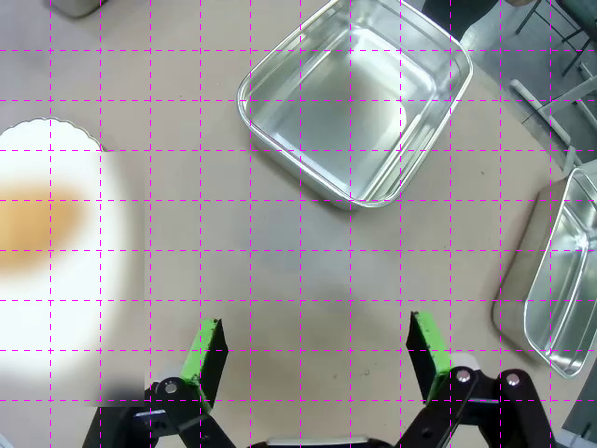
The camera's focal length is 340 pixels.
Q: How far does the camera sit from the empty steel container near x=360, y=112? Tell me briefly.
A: Depth: 272 mm.
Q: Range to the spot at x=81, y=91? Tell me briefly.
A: I'd say 243 mm.
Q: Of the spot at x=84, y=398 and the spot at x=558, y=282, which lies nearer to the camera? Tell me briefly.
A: The closer one is the spot at x=84, y=398.
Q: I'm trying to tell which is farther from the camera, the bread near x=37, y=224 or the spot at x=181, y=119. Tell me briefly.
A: The spot at x=181, y=119 lies farther out.
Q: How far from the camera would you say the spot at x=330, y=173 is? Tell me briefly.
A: Around 261 mm.
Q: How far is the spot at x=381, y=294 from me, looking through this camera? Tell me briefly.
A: That's 257 mm.
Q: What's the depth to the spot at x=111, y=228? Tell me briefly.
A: About 222 mm.
